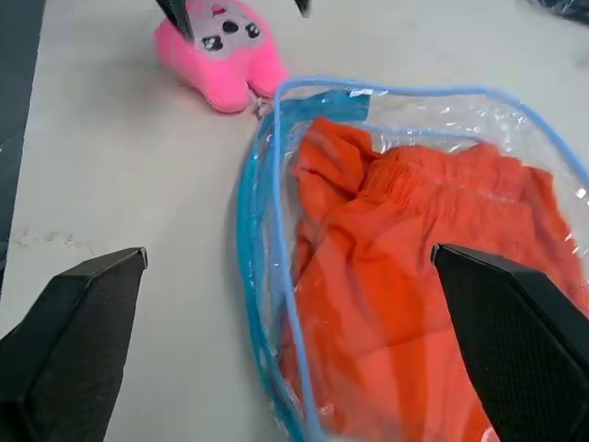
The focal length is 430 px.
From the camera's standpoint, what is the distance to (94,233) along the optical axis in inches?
9.15

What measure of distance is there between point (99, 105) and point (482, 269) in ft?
0.982

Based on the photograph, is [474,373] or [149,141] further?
[149,141]

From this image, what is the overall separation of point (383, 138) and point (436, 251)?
229 mm

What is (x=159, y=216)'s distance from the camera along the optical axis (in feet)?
0.808

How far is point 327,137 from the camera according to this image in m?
0.271

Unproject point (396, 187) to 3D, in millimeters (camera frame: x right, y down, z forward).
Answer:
(60, -20, 253)

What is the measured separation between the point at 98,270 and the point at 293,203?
0.184 m

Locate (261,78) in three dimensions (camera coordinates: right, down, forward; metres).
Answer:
(-0.025, -0.107, 0.320)

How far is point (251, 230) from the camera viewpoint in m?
0.232

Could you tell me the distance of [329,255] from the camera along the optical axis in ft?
0.715

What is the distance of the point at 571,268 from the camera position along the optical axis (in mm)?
246

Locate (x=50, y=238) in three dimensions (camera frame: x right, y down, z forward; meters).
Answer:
(-0.133, 0.010, 0.225)

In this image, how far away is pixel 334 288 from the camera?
0.206 meters

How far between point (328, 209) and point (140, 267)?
0.157m

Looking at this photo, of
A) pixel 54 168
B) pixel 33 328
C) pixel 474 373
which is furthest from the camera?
pixel 54 168

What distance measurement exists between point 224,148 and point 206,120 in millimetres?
34

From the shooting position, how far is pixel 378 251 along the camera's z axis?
21.8 cm

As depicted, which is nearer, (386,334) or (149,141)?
(386,334)

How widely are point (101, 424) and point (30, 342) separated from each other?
0.023m

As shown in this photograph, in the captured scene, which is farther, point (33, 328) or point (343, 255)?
point (343, 255)

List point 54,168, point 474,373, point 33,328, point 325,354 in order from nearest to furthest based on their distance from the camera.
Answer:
1. point 33,328
2. point 474,373
3. point 325,354
4. point 54,168

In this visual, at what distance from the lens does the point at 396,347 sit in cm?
19.0
